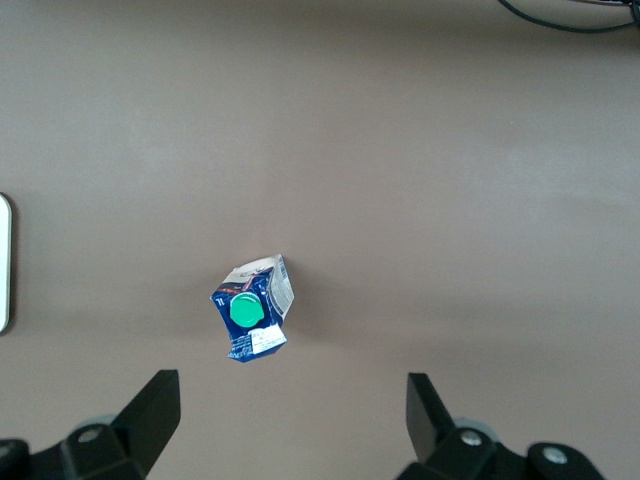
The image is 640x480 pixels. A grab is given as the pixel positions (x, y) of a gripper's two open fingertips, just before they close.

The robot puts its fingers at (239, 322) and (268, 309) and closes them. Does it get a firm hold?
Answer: No

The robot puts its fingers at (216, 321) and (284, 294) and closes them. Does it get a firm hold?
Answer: Yes

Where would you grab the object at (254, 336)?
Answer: [[222, 327], [285, 304]]

